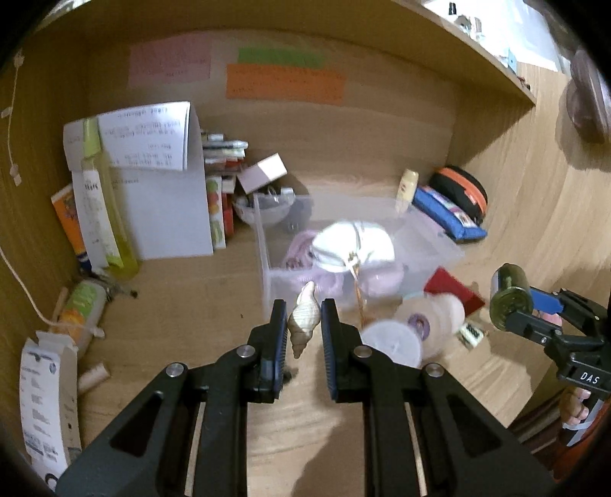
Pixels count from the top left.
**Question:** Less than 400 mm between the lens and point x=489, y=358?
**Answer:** yes

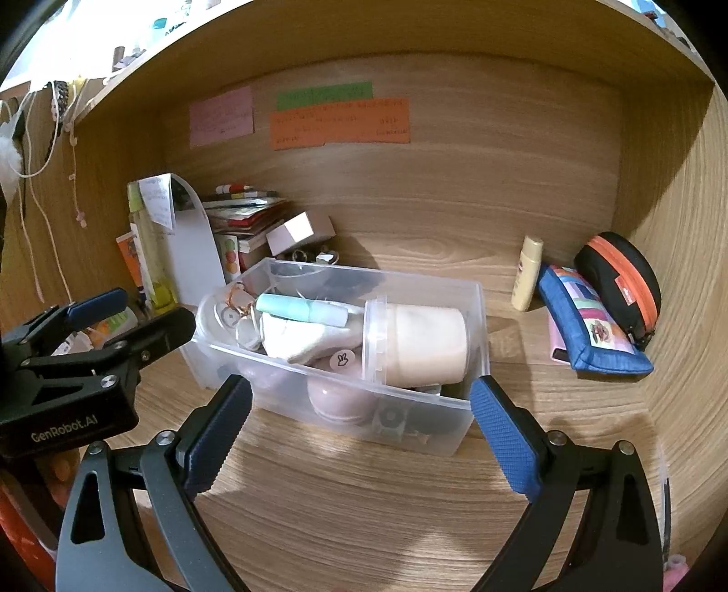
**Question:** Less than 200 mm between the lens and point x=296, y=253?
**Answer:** no

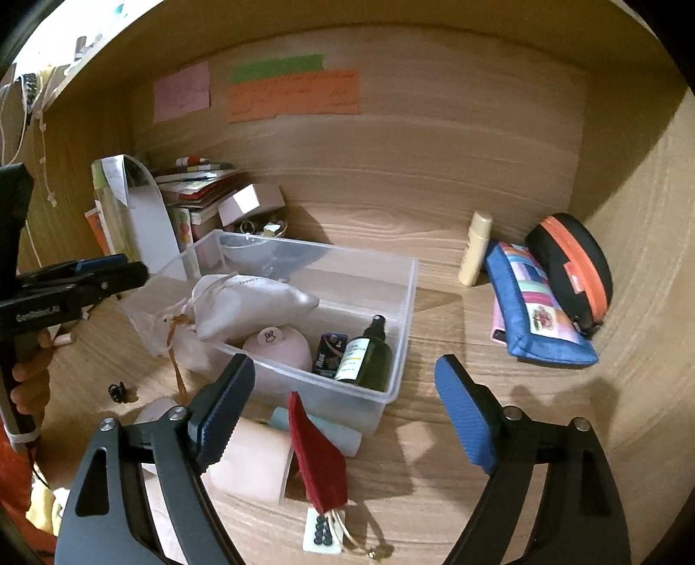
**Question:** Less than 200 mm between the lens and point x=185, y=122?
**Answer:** no

